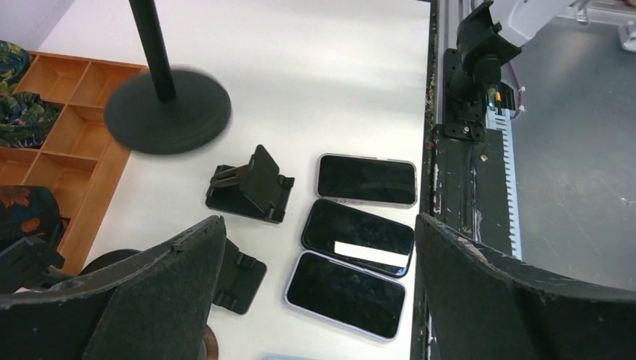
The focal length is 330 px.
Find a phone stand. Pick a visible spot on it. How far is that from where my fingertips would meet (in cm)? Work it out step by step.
Where the fingertips would meet: pixel (318, 221), depth ≈ 14.9 cm
Phone stand: pixel (248, 190), depth ≈ 38.4 cm
Ahead = object depth − fingertip depth = 38.4 − 14.9 = 23.5 cm
Right of the fingertips ≈ -8.6 cm
Down from the fingertips ≈ -0.7 cm
Straight-line distance = √(ahead² + right² + down²) = √(23.5² + (-8.6)² + (-0.7)²) = 25.0 cm
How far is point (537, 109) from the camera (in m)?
0.568
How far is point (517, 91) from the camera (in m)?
0.579
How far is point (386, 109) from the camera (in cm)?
55.3
